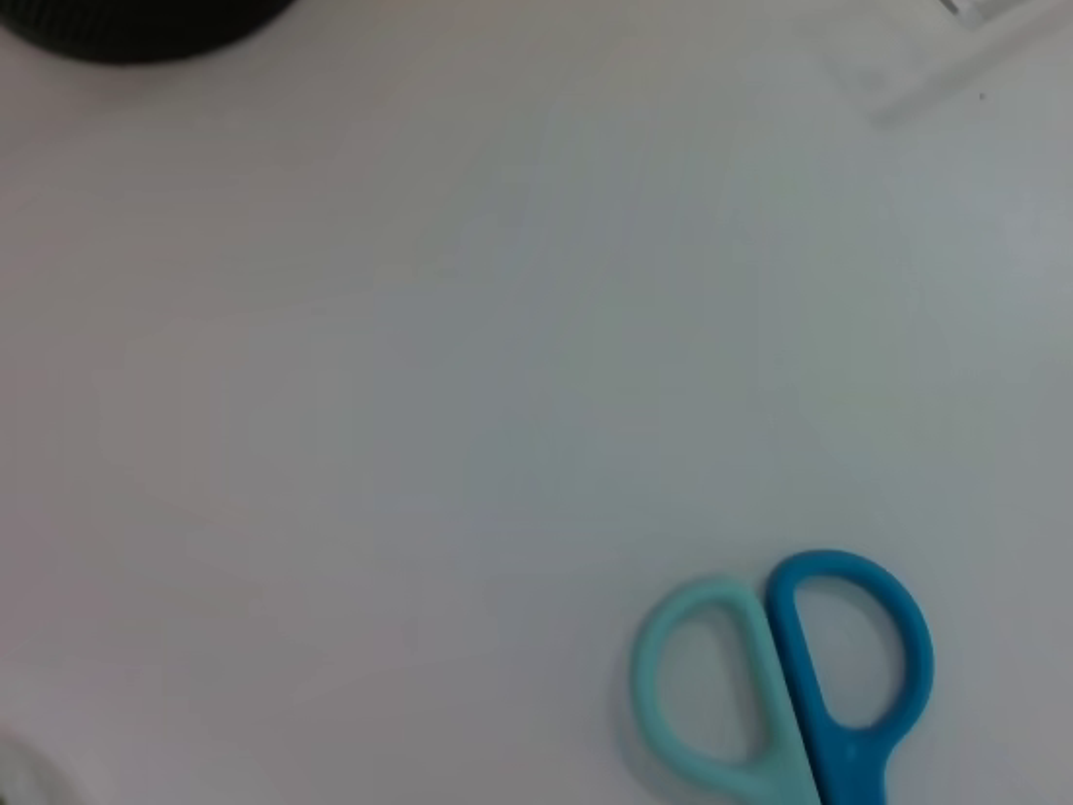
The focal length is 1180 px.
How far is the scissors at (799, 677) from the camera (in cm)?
20.3
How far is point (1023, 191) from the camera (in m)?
0.239
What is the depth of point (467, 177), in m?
0.232
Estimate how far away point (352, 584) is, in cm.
20.7
